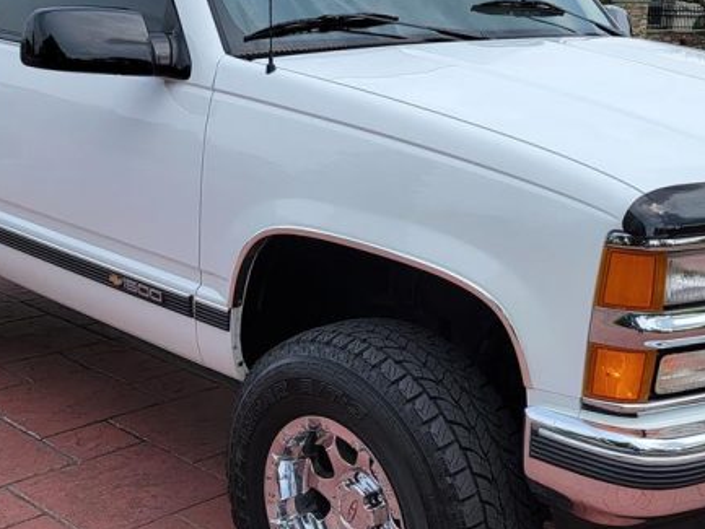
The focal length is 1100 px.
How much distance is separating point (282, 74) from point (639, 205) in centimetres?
104

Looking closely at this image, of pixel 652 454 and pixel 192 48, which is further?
pixel 192 48

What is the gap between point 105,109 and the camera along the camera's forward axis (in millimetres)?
3164

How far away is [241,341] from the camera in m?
2.98

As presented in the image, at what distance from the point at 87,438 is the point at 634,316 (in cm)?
264

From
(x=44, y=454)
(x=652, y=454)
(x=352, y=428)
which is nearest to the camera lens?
(x=652, y=454)

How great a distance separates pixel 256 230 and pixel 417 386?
615mm

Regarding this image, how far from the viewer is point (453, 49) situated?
9.86 ft

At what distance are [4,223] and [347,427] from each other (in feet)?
5.57

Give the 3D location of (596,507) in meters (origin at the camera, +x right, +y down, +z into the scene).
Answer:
(0.48, 0.48, 2.16)

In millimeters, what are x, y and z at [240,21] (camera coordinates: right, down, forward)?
(-295, -642, 2940)

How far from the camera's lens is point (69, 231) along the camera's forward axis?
11.2 ft

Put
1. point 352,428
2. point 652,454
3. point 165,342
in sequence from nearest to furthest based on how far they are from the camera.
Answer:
point 652,454
point 352,428
point 165,342

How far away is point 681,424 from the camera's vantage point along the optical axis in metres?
2.11

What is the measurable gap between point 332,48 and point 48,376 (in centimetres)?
248

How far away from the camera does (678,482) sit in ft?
6.85

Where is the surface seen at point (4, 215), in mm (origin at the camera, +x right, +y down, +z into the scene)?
(-1143, -160, 3679)

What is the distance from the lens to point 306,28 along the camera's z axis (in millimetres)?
2963

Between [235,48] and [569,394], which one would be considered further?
[235,48]

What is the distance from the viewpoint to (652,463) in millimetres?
2072

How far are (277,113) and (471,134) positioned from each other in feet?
1.91

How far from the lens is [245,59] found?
283cm
